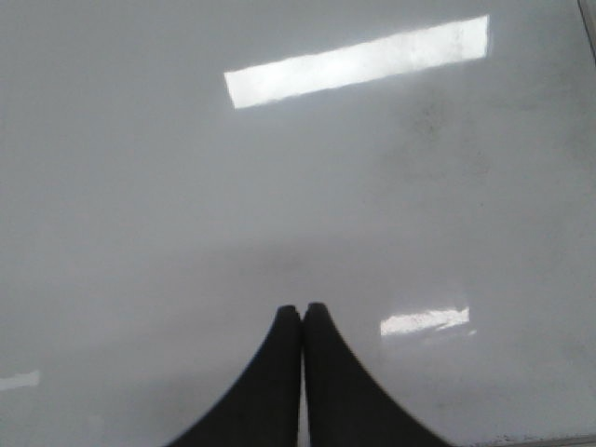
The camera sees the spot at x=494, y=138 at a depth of 21.3 centimetres.
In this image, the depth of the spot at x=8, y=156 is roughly 23.9 centimetres.
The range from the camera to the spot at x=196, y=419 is 20.5 centimetres.
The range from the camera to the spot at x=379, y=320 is 20.4 centimetres.
